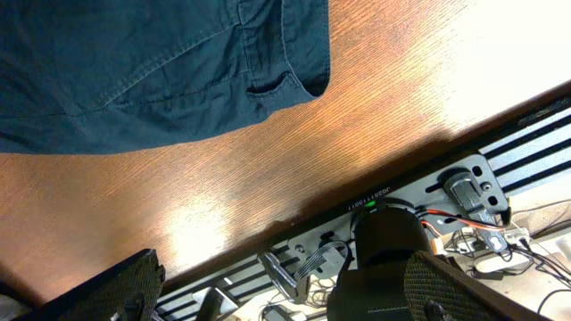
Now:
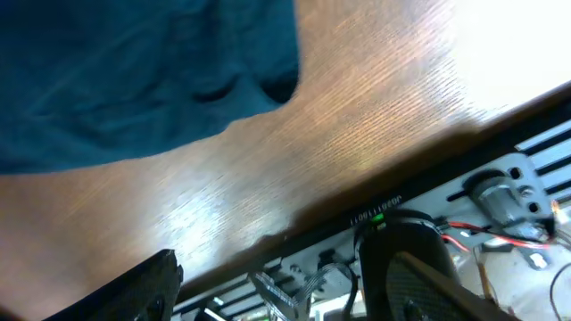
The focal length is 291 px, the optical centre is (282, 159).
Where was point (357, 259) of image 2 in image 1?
[352, 240]
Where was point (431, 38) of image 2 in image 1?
[415, 65]
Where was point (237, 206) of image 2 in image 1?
[254, 193]
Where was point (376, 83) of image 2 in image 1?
[373, 96]
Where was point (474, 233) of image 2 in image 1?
[447, 221]
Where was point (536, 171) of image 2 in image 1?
[493, 172]
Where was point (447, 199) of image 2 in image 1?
[426, 190]
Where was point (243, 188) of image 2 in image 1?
[261, 177]
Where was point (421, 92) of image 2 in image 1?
[407, 105]
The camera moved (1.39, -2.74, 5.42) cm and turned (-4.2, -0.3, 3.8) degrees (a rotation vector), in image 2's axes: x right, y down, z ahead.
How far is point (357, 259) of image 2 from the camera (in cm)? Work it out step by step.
Match in image 1: (352, 240)
Lens distortion: small
With the camera's turn undone = (352, 240) rotated by (4.2, 0.3, -3.8) degrees = (357, 213)
Parallax in y = 213 - 259 = -46 px
Pixels from centre = 213 - 159 = 54 px
Depth = (focal length * move down - pixels from centre * move ahead) / parallax = (291 * (-2.74) - 54 * 5.42) / (-46) = (-797.34 - 292.68) / (-46) = -1090.02 / (-46) = 23.7 cm
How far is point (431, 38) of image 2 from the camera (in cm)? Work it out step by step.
Match in image 1: (415, 65)
Lens distortion: small
With the camera's turn undone = (415, 65) rotated by (4.2, 0.3, -3.8) degrees = (413, 32)
Parallax in x = 413 - 431 = -18 px
Pixels from centre = 413 - 282 = 131 px
Depth = (focal length * move right - pixels from centre * move ahead) / parallax = (291 * 1.39 - 131 * 5.42) / (-18) = (404.49 - 710.02) / (-18) = -305.53 / (-18) = 17.0 cm
